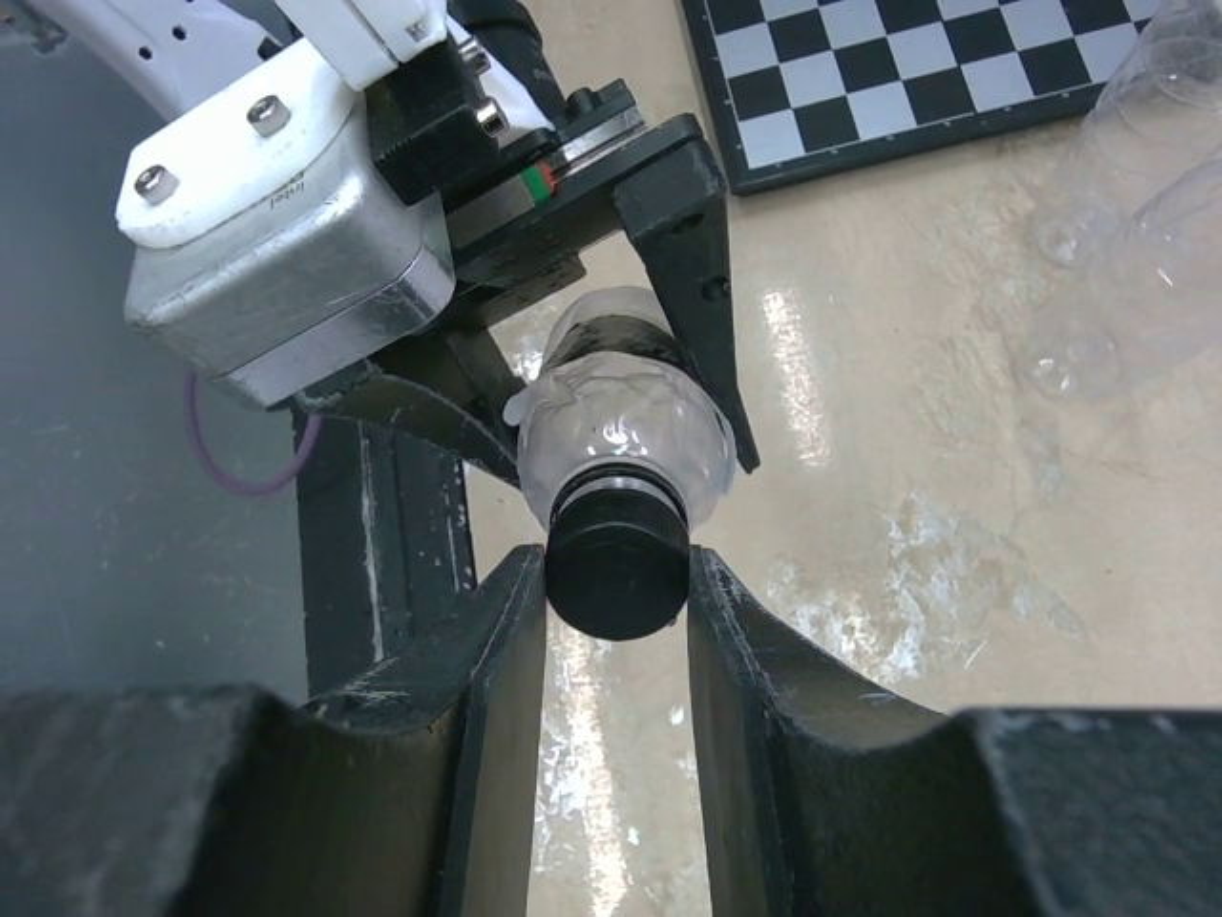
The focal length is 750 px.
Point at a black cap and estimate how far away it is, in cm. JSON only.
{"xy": [617, 543], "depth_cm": 14.2}
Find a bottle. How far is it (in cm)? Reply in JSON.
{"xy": [625, 447], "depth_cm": 17.3}
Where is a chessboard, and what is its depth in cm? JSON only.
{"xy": [821, 86], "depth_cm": 48.2}
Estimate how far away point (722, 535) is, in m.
0.447
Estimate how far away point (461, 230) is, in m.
0.154
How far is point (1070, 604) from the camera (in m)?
0.412
